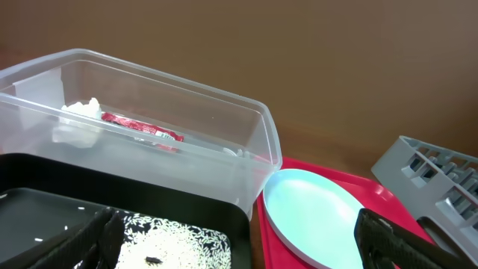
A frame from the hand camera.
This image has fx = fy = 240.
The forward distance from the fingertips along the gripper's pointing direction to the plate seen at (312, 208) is 8.6 inches.
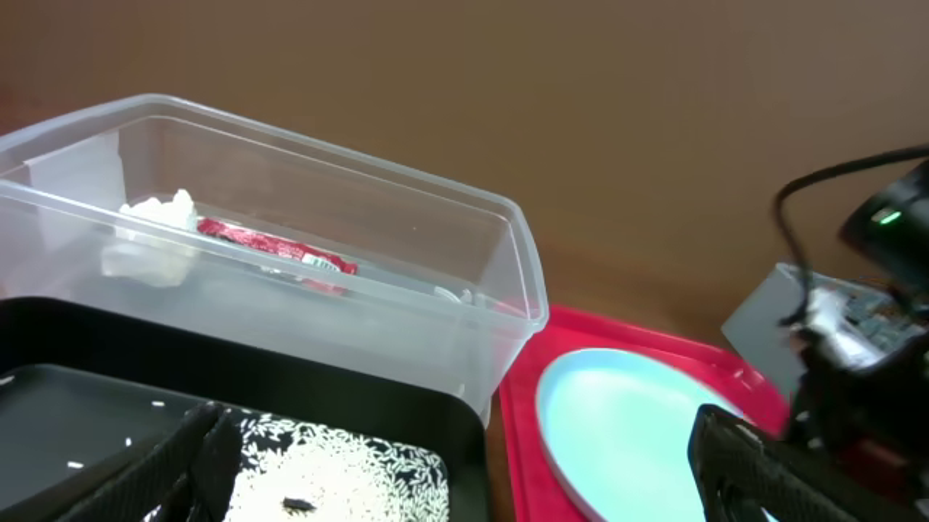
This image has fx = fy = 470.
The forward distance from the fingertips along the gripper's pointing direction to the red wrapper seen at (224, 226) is 12.0 inches.
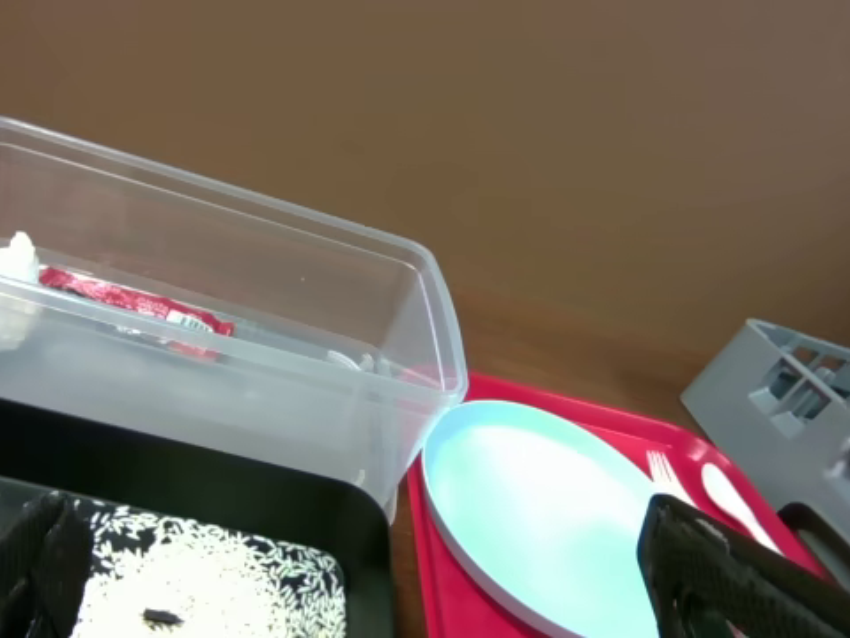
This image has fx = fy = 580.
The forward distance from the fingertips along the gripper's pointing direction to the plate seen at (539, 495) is 8.6 inches.
